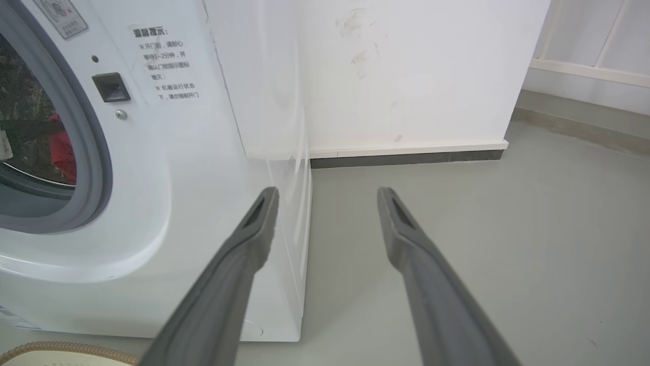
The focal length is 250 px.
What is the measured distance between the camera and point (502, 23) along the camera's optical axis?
66.1 cm

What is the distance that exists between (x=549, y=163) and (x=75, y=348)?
1314mm

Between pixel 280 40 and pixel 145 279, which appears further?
pixel 280 40

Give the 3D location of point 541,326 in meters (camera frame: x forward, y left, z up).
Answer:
(0.459, -0.417, -0.281)

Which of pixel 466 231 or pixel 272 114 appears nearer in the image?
pixel 272 114

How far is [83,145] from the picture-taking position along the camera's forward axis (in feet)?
0.75

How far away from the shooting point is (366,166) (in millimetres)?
927

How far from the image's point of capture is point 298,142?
1.865 ft

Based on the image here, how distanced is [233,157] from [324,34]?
61.8 cm

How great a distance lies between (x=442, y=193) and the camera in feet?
2.57

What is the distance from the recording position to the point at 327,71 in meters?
0.75

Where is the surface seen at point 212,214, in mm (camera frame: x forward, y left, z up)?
(255, 114, -35)

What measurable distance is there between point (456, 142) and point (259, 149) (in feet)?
2.64

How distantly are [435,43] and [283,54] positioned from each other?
0.50 meters

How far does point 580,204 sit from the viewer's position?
0.70 meters

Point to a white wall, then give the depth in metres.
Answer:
(406, 66), 0.734 metres

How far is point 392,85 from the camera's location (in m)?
0.77

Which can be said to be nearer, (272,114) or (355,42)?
(272,114)
